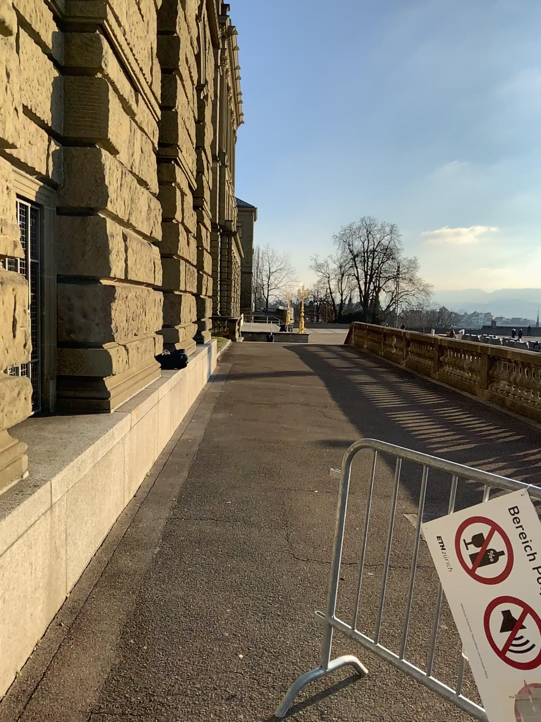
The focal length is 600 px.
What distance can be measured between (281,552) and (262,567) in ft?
0.79

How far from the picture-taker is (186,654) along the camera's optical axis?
2.73 metres

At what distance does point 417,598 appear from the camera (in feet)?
10.9

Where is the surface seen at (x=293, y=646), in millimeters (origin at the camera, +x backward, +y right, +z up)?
(-2840, 112, -1391)

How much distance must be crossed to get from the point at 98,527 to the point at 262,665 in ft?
4.21

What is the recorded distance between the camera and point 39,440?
10.4 ft

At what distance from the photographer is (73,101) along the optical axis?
14.5 feet

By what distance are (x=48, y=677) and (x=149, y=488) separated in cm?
241

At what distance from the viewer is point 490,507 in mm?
1968

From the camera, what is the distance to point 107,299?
4664 mm

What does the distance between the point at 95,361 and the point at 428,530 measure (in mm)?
3211

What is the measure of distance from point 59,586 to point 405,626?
1756mm

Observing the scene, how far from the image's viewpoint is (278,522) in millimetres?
4328

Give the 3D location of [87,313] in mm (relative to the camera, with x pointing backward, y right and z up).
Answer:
(-4582, -1396, 307)

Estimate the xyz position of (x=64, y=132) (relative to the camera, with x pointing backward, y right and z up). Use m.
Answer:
(-4.39, -1.50, 1.62)

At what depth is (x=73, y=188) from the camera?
451cm

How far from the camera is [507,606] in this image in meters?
1.90

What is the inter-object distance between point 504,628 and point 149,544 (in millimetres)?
2498
